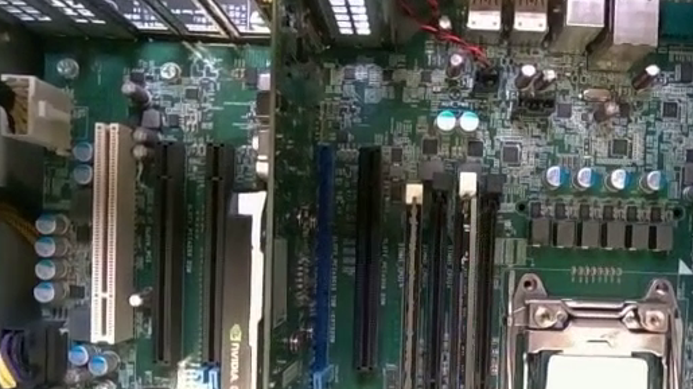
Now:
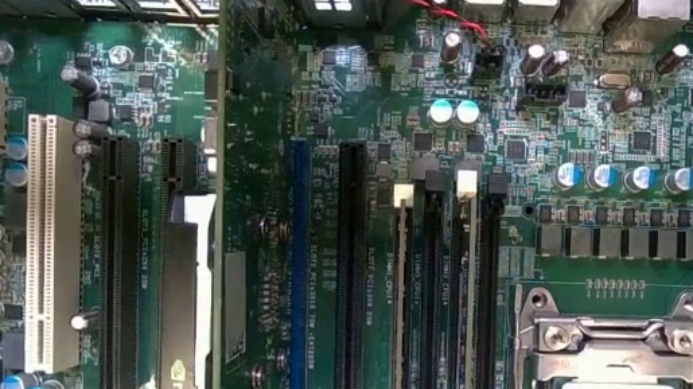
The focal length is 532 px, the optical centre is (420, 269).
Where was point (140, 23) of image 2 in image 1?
[186, 43]
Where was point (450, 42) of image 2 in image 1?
[454, 62]
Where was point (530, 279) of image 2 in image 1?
[522, 266]
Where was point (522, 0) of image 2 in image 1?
[516, 26]
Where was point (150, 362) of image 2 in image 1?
[194, 336]
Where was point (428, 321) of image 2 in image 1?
[434, 301]
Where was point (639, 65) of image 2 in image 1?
[618, 81]
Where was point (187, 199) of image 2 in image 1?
[240, 196]
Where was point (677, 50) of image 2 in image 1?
[649, 70]
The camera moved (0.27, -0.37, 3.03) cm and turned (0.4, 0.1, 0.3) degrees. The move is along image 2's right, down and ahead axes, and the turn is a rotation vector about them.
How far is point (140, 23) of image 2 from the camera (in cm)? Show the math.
Same point in image 1: (186, 43)
Lens distortion: small
Corrected for the turn = (186, 43) rotated by (-0.4, -0.1, -0.3) degrees = (184, 48)
Shift in x = 184 - 140 = 44 px
Pixels from centre = 184 - 420 = -236 px
Depth = (focal length · move right - pixels from centre · move ahead) / shift = (532 · 0.27 - (-236) · 3.03) / 44 = (143.64 - (-715.08)) / 44 = 858.72 / 44 = 19.5 cm
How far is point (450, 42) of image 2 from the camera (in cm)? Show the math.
Same point in image 1: (454, 62)
Lens distortion: small
Corrected for the turn = (454, 62) rotated by (-0.4, -0.1, -0.3) degrees = (452, 66)
Shift in y = 66 - 42 = 24 px
Pixels from centre = 66 - 269 = -203 px
Depth = (focal length · move down - pixels from centre · move ahead) / shift = (532 · (-0.37) - (-203) · 3.03) / 24 = (-196.84 - (-615.09)) / 24 = 418.25 / 24 = 17.4 cm
